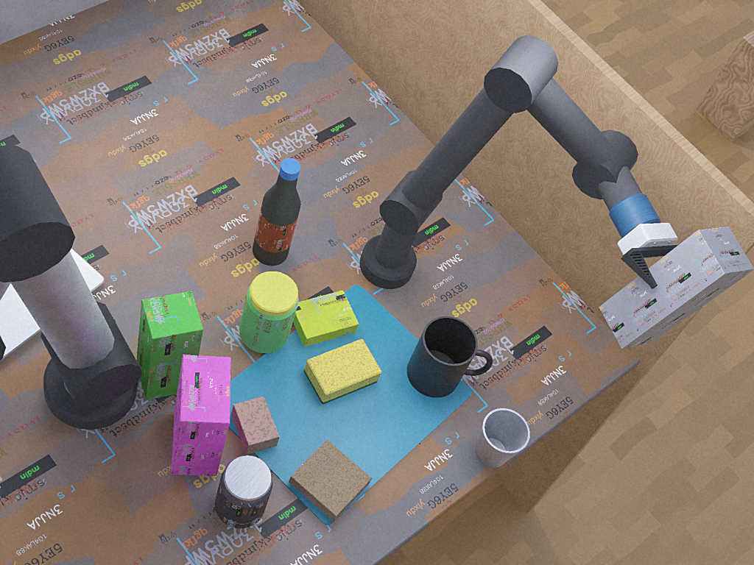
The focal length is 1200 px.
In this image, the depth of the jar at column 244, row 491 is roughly 1.64 m.
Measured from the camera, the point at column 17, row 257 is 1.30 m away.
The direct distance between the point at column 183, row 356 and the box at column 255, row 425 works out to 0.19 m.
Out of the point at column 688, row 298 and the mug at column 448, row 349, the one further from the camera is the mug at column 448, row 349.
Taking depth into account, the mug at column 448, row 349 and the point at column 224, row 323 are 0.36 m apart.
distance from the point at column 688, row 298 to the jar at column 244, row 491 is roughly 0.66 m
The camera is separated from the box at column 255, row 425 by 1.77 m.
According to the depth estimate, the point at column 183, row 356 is 1.65 m from the camera.
